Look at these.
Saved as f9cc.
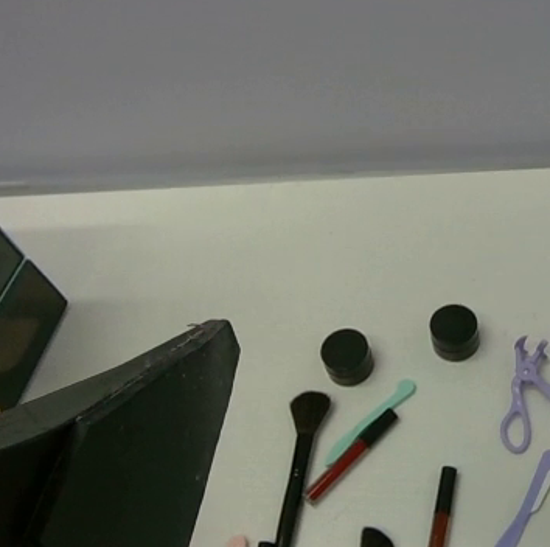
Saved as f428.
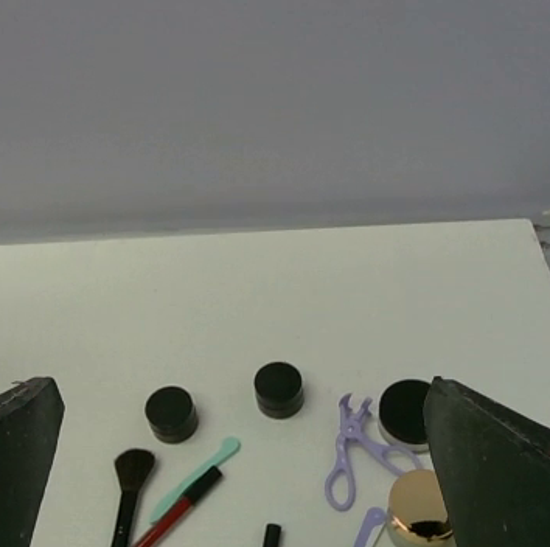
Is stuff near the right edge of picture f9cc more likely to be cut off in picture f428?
no
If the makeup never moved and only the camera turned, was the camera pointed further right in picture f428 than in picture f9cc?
yes
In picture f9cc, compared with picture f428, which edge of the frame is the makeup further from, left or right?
left
